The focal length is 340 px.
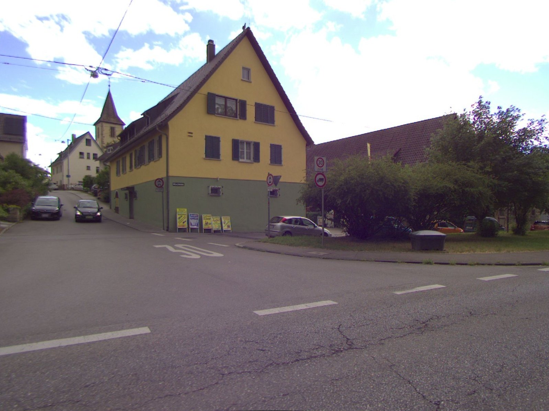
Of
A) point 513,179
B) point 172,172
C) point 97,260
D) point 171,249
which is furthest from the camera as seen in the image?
point 172,172

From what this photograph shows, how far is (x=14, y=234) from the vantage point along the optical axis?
15.8 metres

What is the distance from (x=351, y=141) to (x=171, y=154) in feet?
94.5

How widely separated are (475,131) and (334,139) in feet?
94.2

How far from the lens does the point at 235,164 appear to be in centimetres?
2355

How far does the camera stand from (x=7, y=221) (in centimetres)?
2125

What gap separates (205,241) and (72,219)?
52.9 ft

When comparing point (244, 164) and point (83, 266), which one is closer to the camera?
point (83, 266)

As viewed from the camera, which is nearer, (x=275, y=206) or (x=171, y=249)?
(x=171, y=249)

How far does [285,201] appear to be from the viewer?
2611 centimetres

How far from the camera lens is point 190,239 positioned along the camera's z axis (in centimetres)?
1551

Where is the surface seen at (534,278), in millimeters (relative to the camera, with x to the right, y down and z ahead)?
(6111, 1656, 7995)

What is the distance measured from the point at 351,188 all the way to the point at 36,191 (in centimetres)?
2824

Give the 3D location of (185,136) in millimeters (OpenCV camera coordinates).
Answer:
(-5648, -4184, 21377)

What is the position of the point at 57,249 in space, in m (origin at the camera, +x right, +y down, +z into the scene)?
(-7.42, 1.46, 11.46)

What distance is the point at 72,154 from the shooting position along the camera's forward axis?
6754 cm

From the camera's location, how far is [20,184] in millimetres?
26755

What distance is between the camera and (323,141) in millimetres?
49103

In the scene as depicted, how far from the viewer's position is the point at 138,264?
879cm

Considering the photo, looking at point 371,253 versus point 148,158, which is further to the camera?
point 148,158

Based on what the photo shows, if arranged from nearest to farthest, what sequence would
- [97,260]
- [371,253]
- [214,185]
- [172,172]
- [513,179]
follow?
1. [97,260]
2. [371,253]
3. [513,179]
4. [172,172]
5. [214,185]

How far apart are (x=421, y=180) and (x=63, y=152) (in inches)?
2939

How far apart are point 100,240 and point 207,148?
9855 mm
